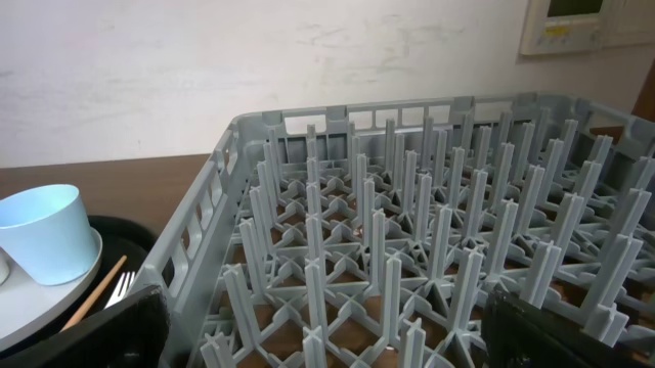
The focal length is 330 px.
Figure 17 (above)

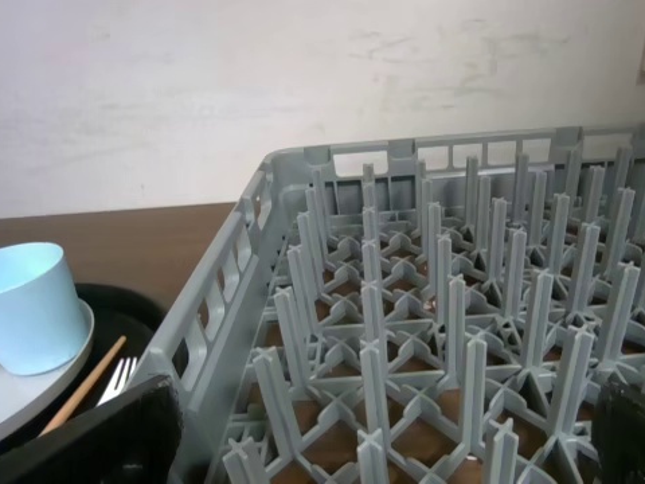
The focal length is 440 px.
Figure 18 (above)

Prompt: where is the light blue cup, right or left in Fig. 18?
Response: left

